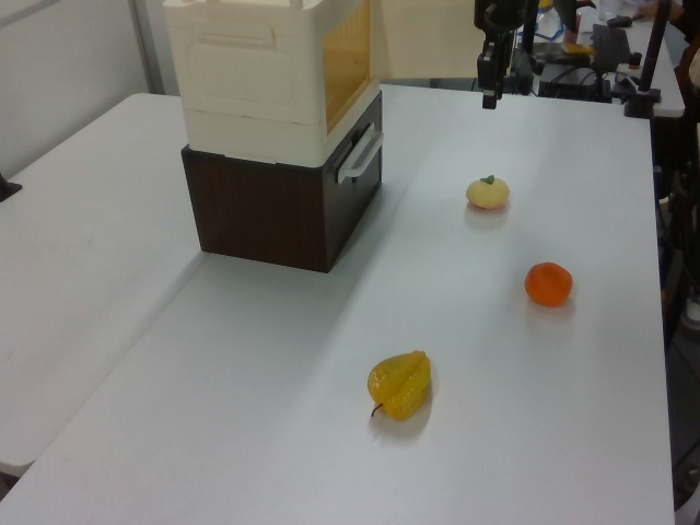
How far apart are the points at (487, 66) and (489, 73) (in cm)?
1.4
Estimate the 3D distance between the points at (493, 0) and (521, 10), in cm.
4.3
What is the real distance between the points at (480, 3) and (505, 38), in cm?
7.8
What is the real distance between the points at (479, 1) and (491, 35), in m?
0.052
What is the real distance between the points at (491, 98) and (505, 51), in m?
0.076
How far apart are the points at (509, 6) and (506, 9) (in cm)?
0.5
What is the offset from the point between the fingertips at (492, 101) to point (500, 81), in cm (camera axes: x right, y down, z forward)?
1.2, -3.1, -0.3
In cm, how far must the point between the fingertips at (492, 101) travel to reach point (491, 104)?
3.5
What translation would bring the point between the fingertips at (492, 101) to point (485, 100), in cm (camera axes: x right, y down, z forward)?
-1.9, 0.6, -3.2
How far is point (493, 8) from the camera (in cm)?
97.6
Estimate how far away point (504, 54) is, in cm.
102.2
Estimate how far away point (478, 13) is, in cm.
99.6
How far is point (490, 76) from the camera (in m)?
1.013
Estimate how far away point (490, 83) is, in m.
1.030
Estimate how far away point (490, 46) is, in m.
1.005
